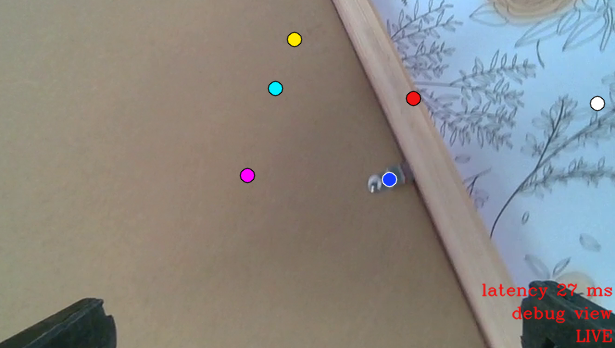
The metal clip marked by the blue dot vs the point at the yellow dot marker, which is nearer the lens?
metal clip marked by the blue dot

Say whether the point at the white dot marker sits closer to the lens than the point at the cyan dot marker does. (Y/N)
Y

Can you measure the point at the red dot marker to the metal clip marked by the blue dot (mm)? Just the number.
36

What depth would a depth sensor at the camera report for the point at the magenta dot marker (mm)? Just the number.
197

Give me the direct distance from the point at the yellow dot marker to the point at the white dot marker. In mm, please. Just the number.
136

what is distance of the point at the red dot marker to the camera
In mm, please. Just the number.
173

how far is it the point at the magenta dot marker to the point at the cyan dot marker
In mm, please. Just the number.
47

